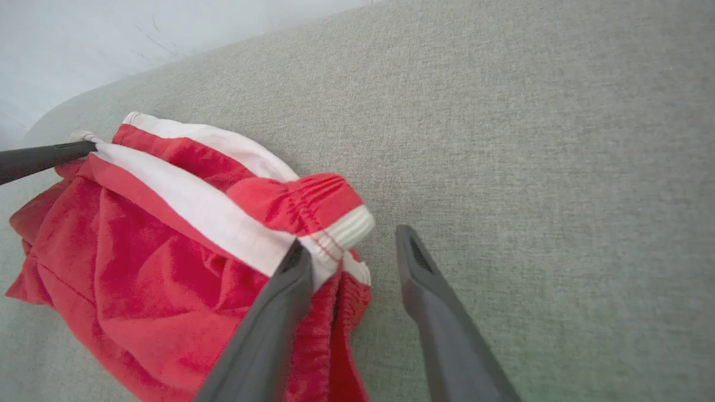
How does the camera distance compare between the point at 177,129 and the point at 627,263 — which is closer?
the point at 627,263

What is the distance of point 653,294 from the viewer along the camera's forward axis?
94 mm

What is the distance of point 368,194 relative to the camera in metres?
0.146

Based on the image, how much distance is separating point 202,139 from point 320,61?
0.339 feet

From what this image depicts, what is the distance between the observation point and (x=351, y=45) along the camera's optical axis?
21.5 centimetres

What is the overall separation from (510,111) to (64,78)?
87.8 centimetres

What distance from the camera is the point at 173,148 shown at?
7.72 inches

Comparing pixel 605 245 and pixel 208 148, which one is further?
pixel 208 148

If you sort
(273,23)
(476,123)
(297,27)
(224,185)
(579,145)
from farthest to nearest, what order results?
(273,23), (297,27), (224,185), (476,123), (579,145)

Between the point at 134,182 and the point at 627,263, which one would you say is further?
the point at 134,182

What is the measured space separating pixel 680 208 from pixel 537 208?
5.0 cm

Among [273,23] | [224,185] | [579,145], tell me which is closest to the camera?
[579,145]

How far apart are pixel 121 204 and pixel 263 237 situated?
13.6cm

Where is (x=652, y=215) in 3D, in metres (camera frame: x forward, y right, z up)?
(0.103, 0.111, -0.005)

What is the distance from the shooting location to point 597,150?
0.120 metres

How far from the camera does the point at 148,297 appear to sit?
13.9cm

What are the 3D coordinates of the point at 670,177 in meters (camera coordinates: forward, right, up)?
(0.107, 0.123, 0.009)

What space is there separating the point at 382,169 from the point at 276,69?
5.85 inches

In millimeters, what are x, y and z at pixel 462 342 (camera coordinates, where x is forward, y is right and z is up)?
(64, 23, -32)

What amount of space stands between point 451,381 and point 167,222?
15.3cm

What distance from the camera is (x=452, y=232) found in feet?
0.409

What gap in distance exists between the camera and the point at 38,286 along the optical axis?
0.577 feet

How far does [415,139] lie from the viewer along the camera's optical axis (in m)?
0.152
